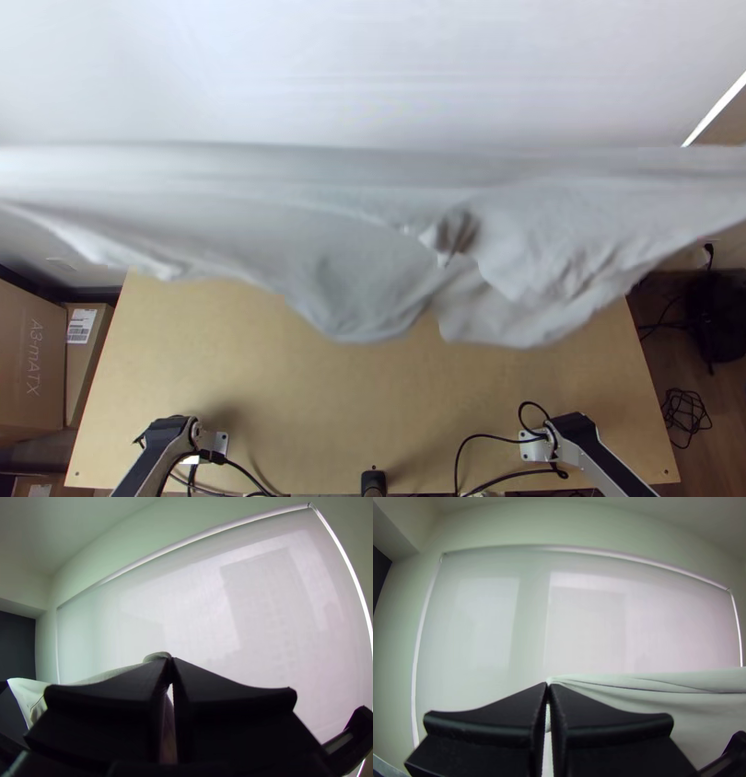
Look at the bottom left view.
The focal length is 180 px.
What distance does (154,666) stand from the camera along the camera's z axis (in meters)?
0.084

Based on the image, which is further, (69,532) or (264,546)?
(69,532)

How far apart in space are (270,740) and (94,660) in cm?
104.6

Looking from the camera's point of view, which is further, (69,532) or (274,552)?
(69,532)

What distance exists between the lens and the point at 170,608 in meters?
0.761

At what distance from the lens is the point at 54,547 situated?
3.205ft

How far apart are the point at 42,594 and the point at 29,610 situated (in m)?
0.222

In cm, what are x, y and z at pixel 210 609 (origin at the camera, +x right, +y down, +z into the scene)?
(9.6, -10.8, 69.4)

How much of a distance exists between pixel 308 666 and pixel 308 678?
4.5 cm

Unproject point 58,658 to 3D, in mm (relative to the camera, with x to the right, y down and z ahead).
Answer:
(-965, 201, 1104)

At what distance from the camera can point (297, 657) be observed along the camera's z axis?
55.9cm

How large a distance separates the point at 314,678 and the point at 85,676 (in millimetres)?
1163

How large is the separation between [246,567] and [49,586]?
169.0 centimetres

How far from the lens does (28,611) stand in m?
1.222

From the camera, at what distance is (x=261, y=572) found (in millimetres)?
622

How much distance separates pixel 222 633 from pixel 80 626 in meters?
0.890

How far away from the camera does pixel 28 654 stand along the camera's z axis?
1.283m

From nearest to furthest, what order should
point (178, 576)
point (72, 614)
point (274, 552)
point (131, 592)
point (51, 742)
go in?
point (51, 742) → point (274, 552) → point (178, 576) → point (131, 592) → point (72, 614)

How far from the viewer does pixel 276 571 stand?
0.600m

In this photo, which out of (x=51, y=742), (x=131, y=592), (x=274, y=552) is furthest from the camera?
(x=131, y=592)

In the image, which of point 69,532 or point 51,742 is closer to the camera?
point 51,742

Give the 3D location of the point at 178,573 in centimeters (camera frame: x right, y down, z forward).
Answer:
(-3.6, -28.2, 75.9)

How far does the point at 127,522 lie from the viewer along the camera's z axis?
2.959 feet
